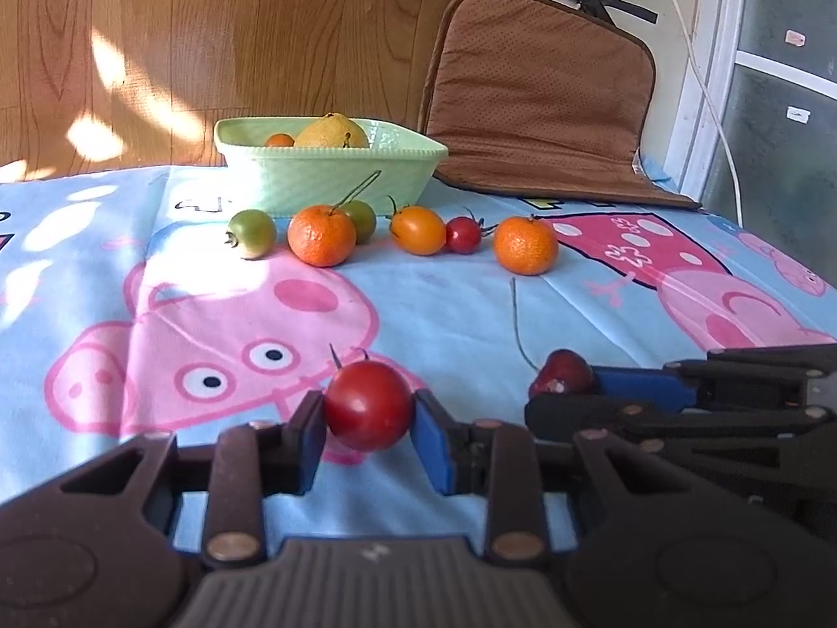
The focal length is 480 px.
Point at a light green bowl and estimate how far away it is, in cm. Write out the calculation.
Pixel: (278, 182)
Edge pixels: (228, 166), (435, 166)
Apparent span = 435 - 228 = 207 px
Physical span ~ 15.1 cm
Depth = focal length * physical span / apparent span = 480 * 15.1 / 207 = 35.0 cm
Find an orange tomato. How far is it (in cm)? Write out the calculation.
Pixel: (419, 232)
Edge pixels: (390, 230), (445, 230)
Apparent span = 445 - 390 = 55 px
Physical span ~ 3.5 cm
Depth = focal length * physical span / apparent span = 480 * 3.5 / 55 = 30.5 cm
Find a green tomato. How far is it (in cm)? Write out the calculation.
Pixel: (250, 229)
Edge pixels: (226, 234), (276, 234)
Apparent span = 276 - 226 = 50 px
Physical span ~ 3.0 cm
Depth = focal length * physical span / apparent span = 480 * 3.0 / 50 = 28.8 cm
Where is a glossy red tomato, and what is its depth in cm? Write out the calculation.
Pixel: (368, 404)
Edge pixels: (336, 374), (400, 437)
Apparent span = sqrt((400 - 336)**2 + (437 - 374)**2) = 90 px
Physical span ~ 2.7 cm
Depth = focal length * physical span / apparent span = 480 * 2.7 / 90 = 14.4 cm
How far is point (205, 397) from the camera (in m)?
0.18
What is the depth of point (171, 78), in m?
0.44
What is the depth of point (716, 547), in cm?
4.7
